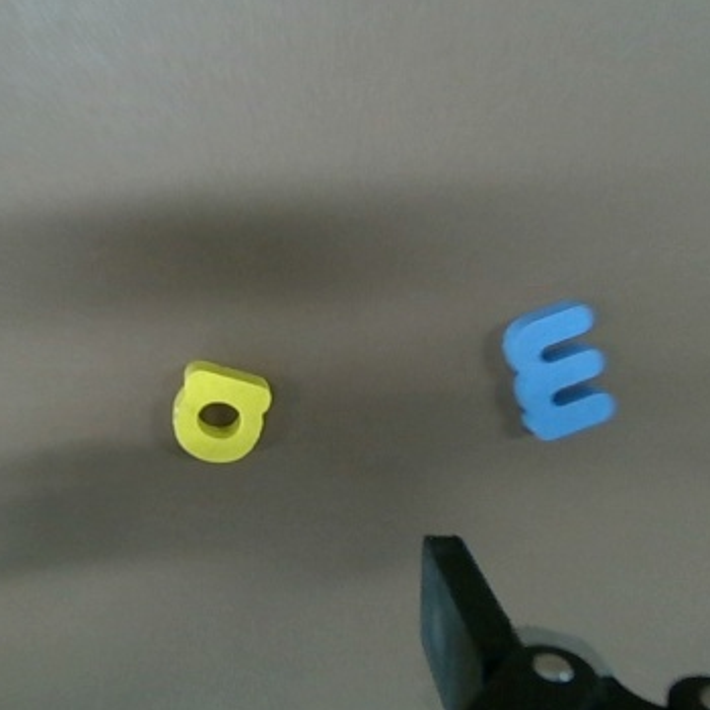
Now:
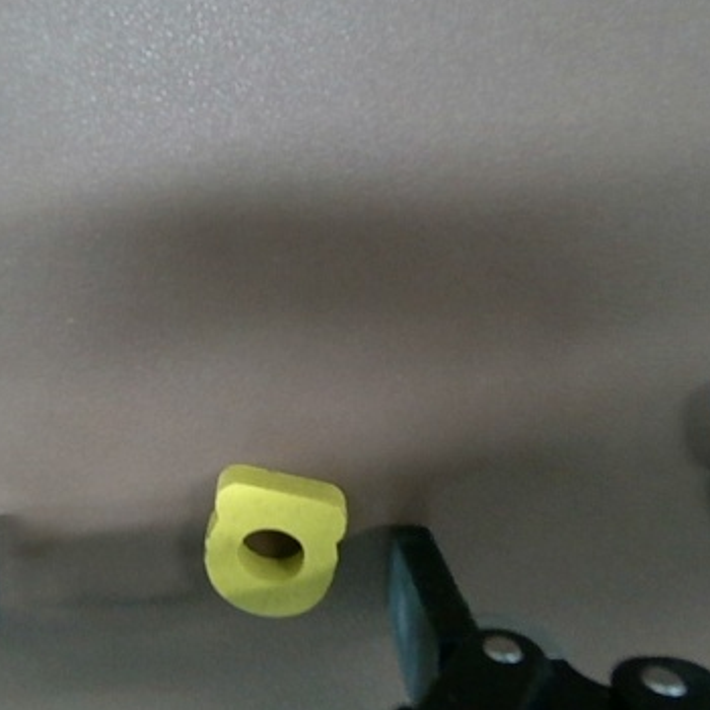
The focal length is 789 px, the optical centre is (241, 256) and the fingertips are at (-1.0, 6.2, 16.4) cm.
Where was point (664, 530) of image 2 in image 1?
[465, 417]
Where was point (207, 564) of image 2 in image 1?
[175, 425]
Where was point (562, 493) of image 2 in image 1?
[404, 392]
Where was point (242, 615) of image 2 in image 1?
[196, 462]
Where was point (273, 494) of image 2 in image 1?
[224, 379]
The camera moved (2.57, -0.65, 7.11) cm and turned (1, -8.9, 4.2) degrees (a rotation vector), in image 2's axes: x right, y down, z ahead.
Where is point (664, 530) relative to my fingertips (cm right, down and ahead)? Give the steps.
Match in image 1: (465, 417)
Lens distortion: small
Without the rotation = (465, 417) rotated by (-1, 8.9, -4.2) degrees = (619, 419)
Shift in y = 419 - 530 = -111 px
Pixels from centre = 419 - 256 = 163 px
Depth = (focal length · move down - pixels from centre · move ahead) / shift = (789 · (-0.65) - 163 · 7.11) / (-111) = (-512.85 - 1158.93) / (-111) = -1671.78 / (-111) = 15.1 cm
Right of the camera = (x - centre x) · depth / focal length = (664 - 241) · 15.1 / 789 = 8.1 cm
Down from the camera = (y - centre y) · depth / focal length = (530 - 256) · 15.1 / 789 = 5.2 cm
Offset = (right, down, depth) - fingertips = (8.1, 5.2, 15.1) - (-1.0, 6.2, 16.4) = (9.1, -1.0, -1.3) cm
If I closed now, would that point be between the fingertips? no
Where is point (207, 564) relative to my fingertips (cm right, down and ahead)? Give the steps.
Match in image 1: (175, 425)
Lens distortion: small
Without the rotation = (175, 425) rotated by (-1, 8.9, -4.2) degrees = (311, 439)
Shift in y = 439 - 564 = -125 px
Pixels from centre = 439 - 256 = 183 px
Depth = (focal length · move down - pixels from centre · move ahead) / shift = (789 · (-0.65) - 183 · 7.11) / (-125) = (-512.85 - 1301.13) / (-125) = -1813.98 / (-125) = 14.5 cm
Right of the camera = (x - centre x) · depth / focal length = (207 - 241) · 14.5 / 789 = -0.6 cm
Down from the camera = (y - centre y) · depth / focal length = (564 - 256) · 14.5 / 789 = 5.7 cm
Offset = (right, down, depth) - fingertips = (-0.6, 5.7, 14.5) - (-1.0, 6.2, 16.4) = (0.4, -0.5, -1.9) cm
If I closed now, would that point be between the fingertips? yes
